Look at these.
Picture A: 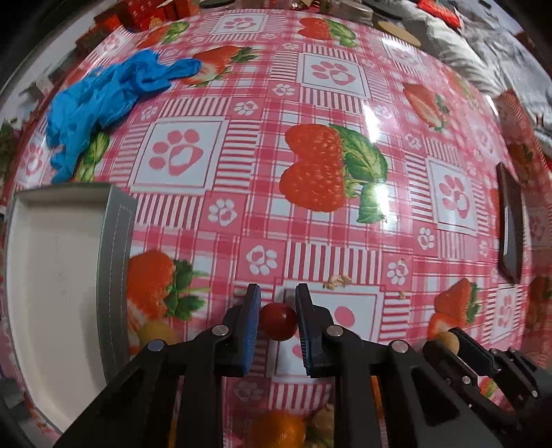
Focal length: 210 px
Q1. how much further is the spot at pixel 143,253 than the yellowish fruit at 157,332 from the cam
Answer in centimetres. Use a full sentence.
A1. Seen from the camera, the spot at pixel 143,253 lies further off than the yellowish fruit at 157,332 by about 2.7 cm.

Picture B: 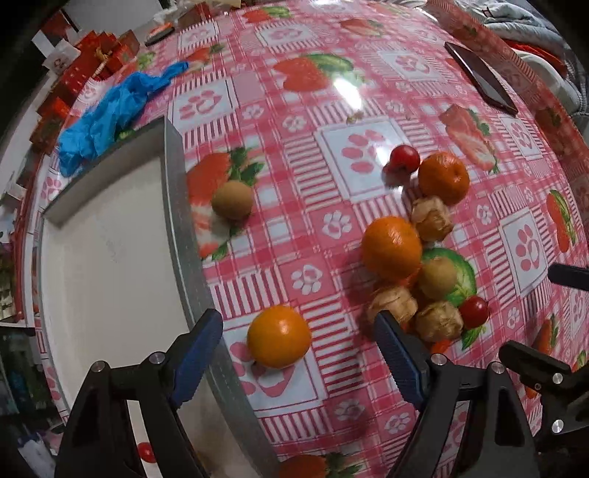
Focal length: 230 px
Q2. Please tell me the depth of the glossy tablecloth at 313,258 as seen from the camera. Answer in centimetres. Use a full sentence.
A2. The glossy tablecloth at 313,258 has a depth from the camera of 14.5 cm.

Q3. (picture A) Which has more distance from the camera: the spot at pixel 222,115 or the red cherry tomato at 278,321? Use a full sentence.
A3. Of the red cherry tomato at 278,321 and the spot at pixel 222,115, the one with the larger depth is the spot at pixel 222,115.

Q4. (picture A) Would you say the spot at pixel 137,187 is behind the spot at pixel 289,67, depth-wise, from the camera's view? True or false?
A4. false

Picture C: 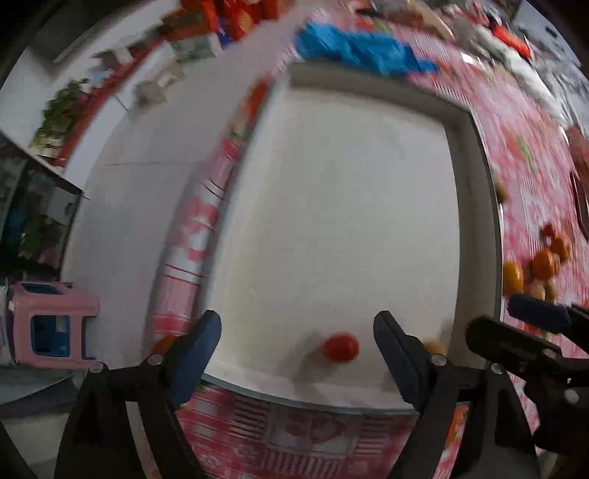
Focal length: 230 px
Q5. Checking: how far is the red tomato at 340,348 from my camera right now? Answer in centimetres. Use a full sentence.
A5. From the viewpoint of this photo, the red tomato at 340,348 is 13.7 cm away.

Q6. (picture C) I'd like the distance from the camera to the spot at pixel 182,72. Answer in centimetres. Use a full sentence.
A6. Looking through the camera, the spot at pixel 182,72 is about 101.8 cm away.

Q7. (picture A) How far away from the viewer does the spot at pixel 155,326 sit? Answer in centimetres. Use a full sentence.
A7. Judging by eye, the spot at pixel 155,326 is 10.6 cm from the camera.

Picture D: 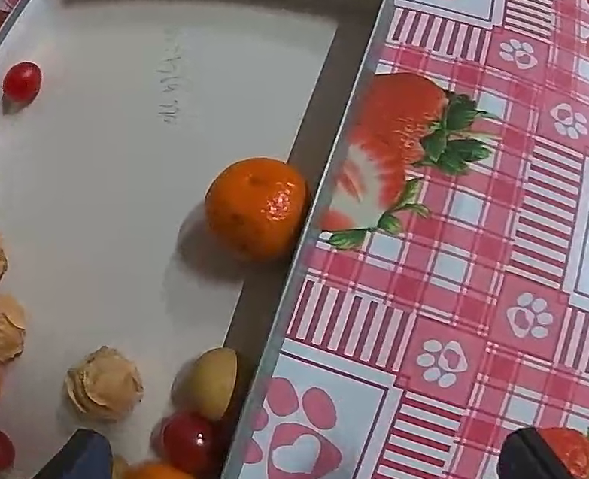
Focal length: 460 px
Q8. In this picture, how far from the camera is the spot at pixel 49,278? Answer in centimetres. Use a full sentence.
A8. In camera coordinates, the spot at pixel 49,278 has a depth of 20.2 cm.

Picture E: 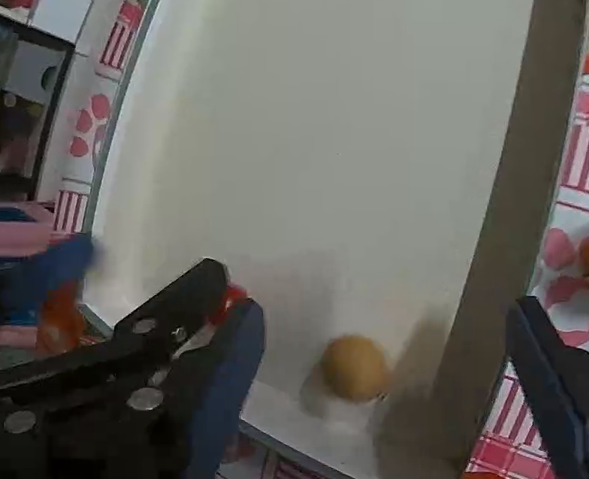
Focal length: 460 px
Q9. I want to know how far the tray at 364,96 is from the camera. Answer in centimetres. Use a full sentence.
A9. The z-distance from the camera to the tray at 364,96 is 18.7 cm.

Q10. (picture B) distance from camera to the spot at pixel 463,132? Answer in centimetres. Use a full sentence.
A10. Judging by eye, the spot at pixel 463,132 is 15.8 cm from the camera.

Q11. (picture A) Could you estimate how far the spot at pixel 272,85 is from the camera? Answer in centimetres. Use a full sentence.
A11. In camera coordinates, the spot at pixel 272,85 has a depth of 16.4 cm.

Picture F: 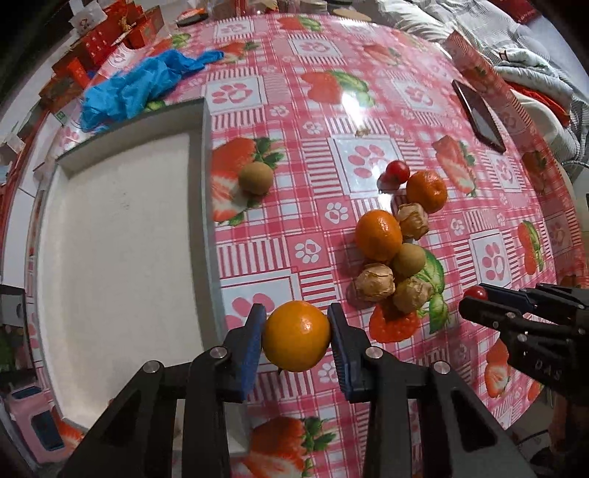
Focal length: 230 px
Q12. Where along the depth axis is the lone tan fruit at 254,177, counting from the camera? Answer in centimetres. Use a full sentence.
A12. The lone tan fruit at 254,177 lies at roughly 16.4 cm from the camera.

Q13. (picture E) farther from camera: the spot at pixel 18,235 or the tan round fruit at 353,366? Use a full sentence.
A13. Of the pair the spot at pixel 18,235 and the tan round fruit at 353,366, the one farther out is the spot at pixel 18,235.

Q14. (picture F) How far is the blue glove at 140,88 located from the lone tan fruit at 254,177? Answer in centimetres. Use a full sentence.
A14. The lone tan fruit at 254,177 lies at a distance from the blue glove at 140,88 of about 20.8 cm.

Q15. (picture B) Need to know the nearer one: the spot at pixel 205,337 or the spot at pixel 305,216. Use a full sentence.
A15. From the camera's viewpoint, the closer of the spot at pixel 205,337 and the spot at pixel 305,216 is the spot at pixel 205,337.

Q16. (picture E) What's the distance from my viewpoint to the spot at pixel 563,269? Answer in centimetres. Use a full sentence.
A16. The camera's distance to the spot at pixel 563,269 comes out to 14.6 cm.

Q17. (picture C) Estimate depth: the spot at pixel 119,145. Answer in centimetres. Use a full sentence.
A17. The z-distance from the camera to the spot at pixel 119,145 is 91.8 cm.

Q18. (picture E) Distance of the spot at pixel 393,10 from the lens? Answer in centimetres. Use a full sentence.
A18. The spot at pixel 393,10 appears at a camera distance of 18.1 cm.

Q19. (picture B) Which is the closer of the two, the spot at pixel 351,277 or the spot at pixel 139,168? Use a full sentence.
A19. When the spot at pixel 351,277 and the spot at pixel 139,168 are compared by distance to the camera, the closer is the spot at pixel 351,277.

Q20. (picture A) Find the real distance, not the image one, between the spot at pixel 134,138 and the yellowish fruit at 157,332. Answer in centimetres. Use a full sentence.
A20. The distance from the spot at pixel 134,138 to the yellowish fruit at 157,332 is 16.4 cm.

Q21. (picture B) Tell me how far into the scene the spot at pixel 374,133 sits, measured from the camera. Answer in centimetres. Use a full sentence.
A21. The z-distance from the camera to the spot at pixel 374,133 is 16.2 cm.

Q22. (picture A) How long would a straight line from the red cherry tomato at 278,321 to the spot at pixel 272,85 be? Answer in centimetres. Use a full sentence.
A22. In the real scene, the red cherry tomato at 278,321 and the spot at pixel 272,85 are separated by 19.6 cm, point to point.

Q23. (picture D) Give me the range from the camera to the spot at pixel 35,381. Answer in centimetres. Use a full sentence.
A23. The camera depth at the spot at pixel 35,381 is 19.1 cm.

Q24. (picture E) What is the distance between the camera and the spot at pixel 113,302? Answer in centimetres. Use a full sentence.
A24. From the lens, the spot at pixel 113,302 is about 25.7 cm away.

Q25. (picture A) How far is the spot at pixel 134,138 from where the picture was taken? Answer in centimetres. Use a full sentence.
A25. The depth of the spot at pixel 134,138 is 14.8 cm.

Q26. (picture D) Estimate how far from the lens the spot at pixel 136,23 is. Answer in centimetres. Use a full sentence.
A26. The estimated depth of the spot at pixel 136,23 from the camera is 23.3 cm.

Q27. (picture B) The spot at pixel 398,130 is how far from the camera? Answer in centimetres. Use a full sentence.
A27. The camera is separated from the spot at pixel 398,130 by 16.2 cm.

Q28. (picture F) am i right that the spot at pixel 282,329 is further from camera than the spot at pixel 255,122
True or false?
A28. false

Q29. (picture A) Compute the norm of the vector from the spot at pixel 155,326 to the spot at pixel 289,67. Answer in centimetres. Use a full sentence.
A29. The vector from the spot at pixel 155,326 to the spot at pixel 289,67 has a length of 25.5 cm.

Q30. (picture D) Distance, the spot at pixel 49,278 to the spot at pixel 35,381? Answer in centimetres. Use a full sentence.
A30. The estimated distance from the spot at pixel 35,381 to the spot at pixel 49,278 is 5.0 cm.

